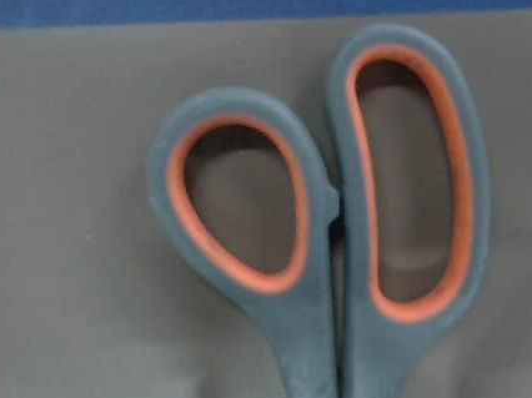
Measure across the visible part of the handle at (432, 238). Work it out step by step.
Physical size ≈ 3.4 cm
Endpoints: (347, 243), (487, 235)
Size in pixels = sqrt((487 - 347)^2 + (243 - 235)^2) = 140 px
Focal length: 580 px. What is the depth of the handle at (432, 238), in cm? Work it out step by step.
Depth = focal length * physical size / size in pixels = 580 * 3.4 / 140 = 14.1 cm
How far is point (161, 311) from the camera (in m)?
0.149
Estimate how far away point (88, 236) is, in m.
0.145
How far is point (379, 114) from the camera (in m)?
0.141
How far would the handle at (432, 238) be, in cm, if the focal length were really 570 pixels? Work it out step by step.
Depth = focal length * physical size / size in pixels = 570 * 3.4 / 140 = 13.8 cm
